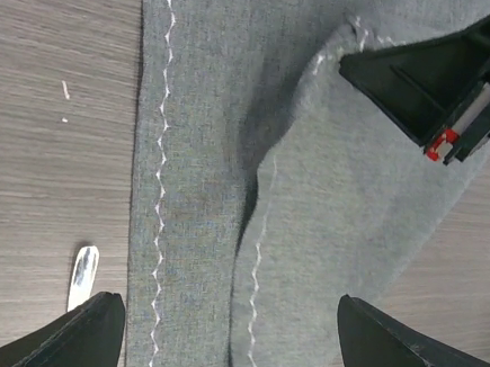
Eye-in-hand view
1. quick check: the cloth at (282,200) left or right of the tool tip
I'm going with right.
2. would 3 in of forward travel leave the gripper short of the cloth at (282,200)
yes
